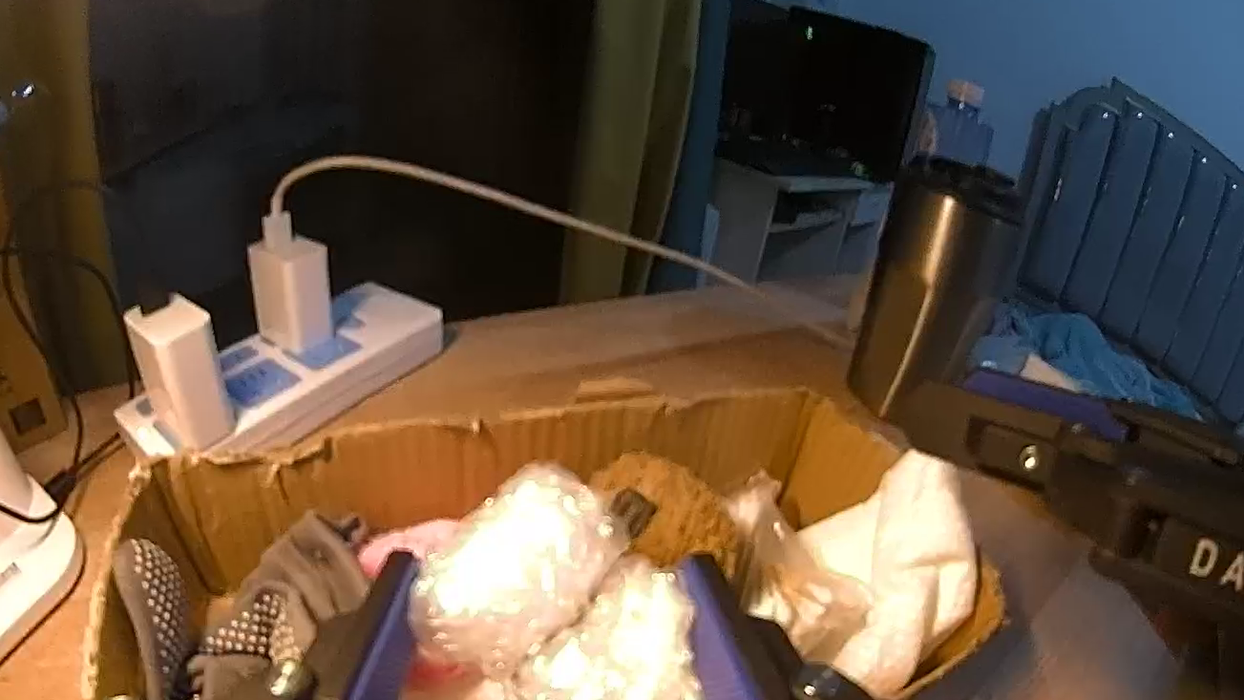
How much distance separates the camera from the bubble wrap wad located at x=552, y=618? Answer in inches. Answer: From the lens, the bubble wrap wad located at x=552, y=618 is about 4.4 inches away.
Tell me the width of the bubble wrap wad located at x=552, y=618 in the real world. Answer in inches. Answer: To fit around the bubble wrap wad located at x=552, y=618, the fingers should spread 1.2 inches.
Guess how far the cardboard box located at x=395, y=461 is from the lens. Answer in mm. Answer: In camera coordinates, the cardboard box located at x=395, y=461 has a depth of 187 millimeters.
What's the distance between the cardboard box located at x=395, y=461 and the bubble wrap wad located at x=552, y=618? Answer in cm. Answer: The vector from the cardboard box located at x=395, y=461 to the bubble wrap wad located at x=552, y=618 has a length of 9.4 centimeters.
